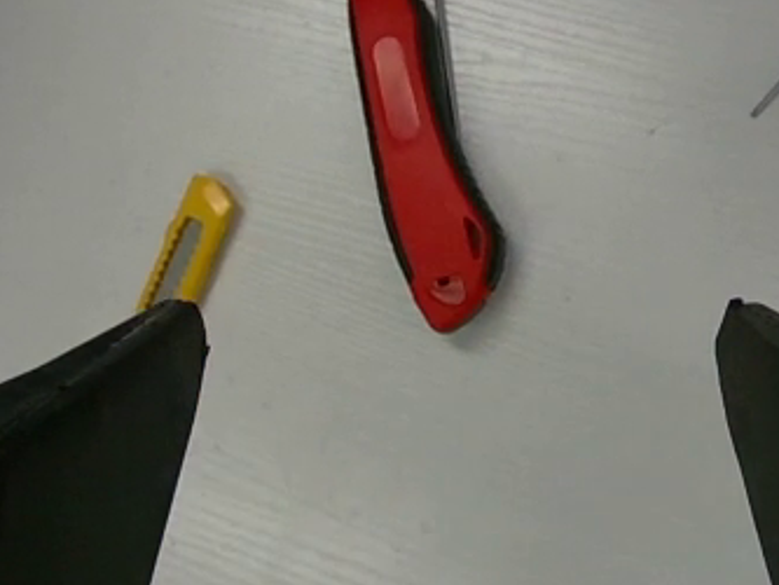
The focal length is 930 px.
Question: If this image were projected onto a thin translucent screen, which side of the red knife at 419,162 would the yellow knife at 188,239 seem to be on, right or left, to someone standing beside the projector?
Answer: left

Question: To narrow the gap between the red knife at 419,162 and the yellow knife at 188,239 by nudging only the yellow knife at 188,239, which side of the yellow knife at 188,239 do you touch, right or left, in the camera's view?
Answer: left

